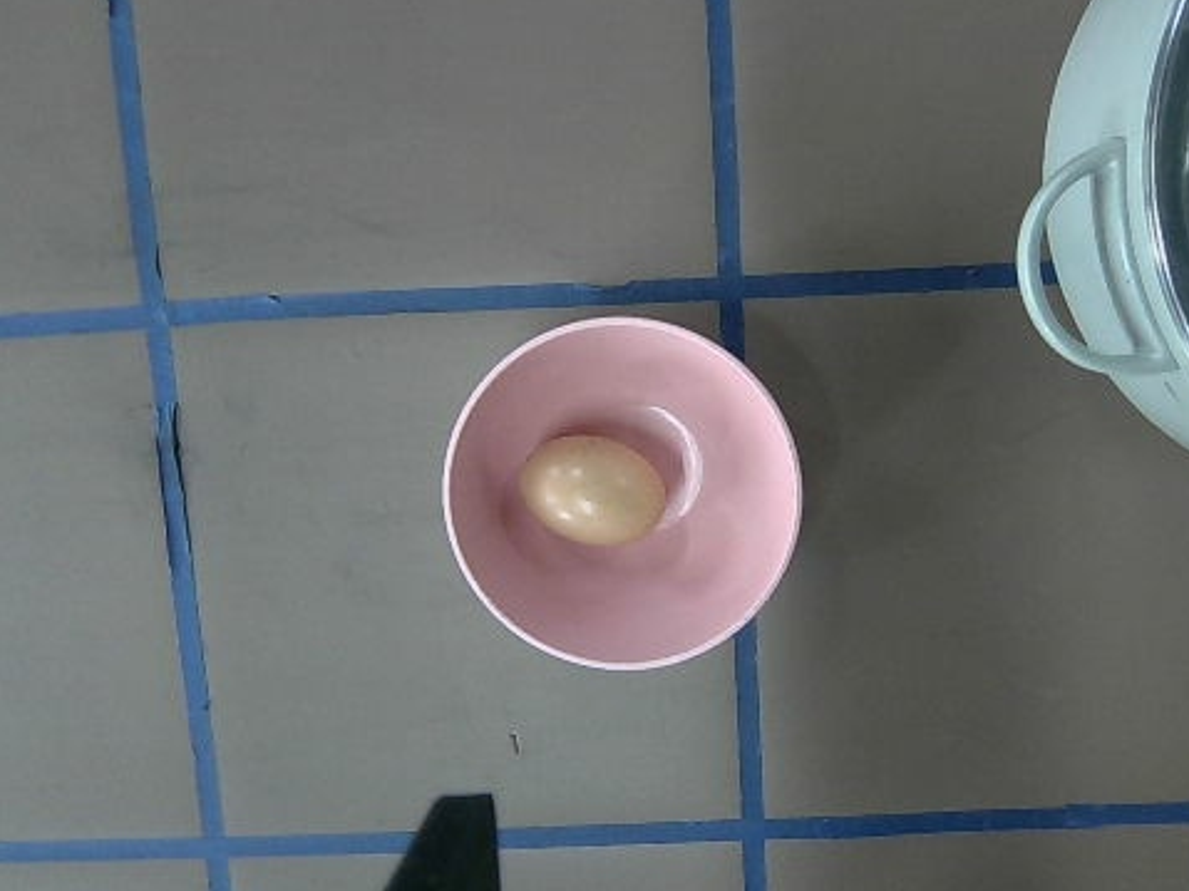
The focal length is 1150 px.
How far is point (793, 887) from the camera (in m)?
0.506
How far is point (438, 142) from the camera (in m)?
0.464
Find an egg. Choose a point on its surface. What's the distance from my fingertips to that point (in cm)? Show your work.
Where the fingertips would meet: pixel (840, 818), depth ≈ 16.0 cm
Egg: pixel (592, 490), depth ≈ 44.5 cm
Ahead = object depth - fingertip depth = 44.5 - 16.0 = 28.5 cm
Right of the fingertips ≈ -7.5 cm
Down from the fingertips ≈ -2.4 cm
Distance = √(ahead² + right² + down²) = √(28.5² + (-7.5)² + (-2.4)²) = 29.6 cm
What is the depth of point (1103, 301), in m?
0.374
